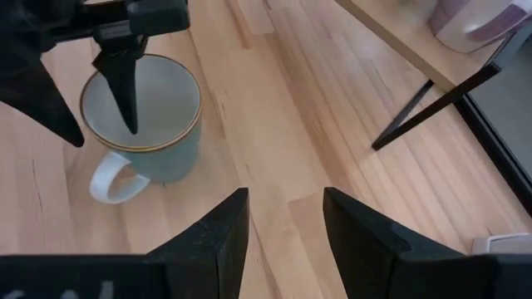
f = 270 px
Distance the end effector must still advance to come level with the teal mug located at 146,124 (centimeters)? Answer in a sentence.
Moving straight along its axis, the tool tip reaches the level of the teal mug located at 146,124 after 11.6 centimeters.
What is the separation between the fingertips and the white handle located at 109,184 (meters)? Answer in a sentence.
From the end effector fingertips to the white handle located at 109,184 it is 0.169 meters.
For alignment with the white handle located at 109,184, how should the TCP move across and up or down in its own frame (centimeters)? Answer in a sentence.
To line the gripper up with the white handle located at 109,184 in its own frame, it should move 13.4 centimeters to the left and 4.3 centimeters down.
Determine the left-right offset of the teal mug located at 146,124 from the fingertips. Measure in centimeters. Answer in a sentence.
The left-right offset of the teal mug located at 146,124 with respect to the end effector is 10.7 centimeters to the left.
